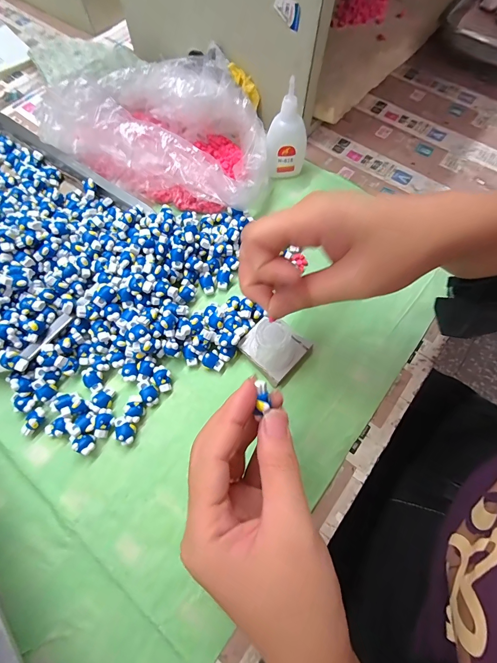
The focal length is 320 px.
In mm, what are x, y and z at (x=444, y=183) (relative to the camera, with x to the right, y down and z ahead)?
(224, -169, 366)

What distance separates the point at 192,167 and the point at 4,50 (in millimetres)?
404

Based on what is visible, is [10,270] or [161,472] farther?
[10,270]

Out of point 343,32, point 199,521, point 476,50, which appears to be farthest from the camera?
point 343,32

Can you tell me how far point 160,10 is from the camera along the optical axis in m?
0.403

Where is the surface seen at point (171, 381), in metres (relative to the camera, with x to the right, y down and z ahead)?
(-0.066, 0.043, 0.276)

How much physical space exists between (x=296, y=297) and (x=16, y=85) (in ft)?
1.741

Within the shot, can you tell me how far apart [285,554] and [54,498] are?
7.55 inches

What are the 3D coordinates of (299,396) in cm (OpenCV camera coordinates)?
(4.4, 5.5, 27.2)

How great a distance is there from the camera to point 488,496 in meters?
0.217

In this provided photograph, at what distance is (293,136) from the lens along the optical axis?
1.102 ft

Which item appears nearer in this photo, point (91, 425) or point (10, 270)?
point (91, 425)

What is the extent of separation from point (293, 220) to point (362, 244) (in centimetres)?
3.8

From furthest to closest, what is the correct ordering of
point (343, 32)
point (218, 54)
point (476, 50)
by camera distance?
point (343, 32) → point (476, 50) → point (218, 54)

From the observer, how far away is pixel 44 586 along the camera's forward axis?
219 mm

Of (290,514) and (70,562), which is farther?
(70,562)

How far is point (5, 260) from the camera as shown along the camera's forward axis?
28.4cm

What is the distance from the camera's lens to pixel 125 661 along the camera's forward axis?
0.668 feet

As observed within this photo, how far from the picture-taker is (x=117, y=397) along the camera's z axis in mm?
272

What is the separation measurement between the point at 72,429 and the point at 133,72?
39.0cm

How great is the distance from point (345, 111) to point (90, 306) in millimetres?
381

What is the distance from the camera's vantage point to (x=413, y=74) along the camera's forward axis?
0.440 meters

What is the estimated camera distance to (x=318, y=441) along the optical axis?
257 millimetres
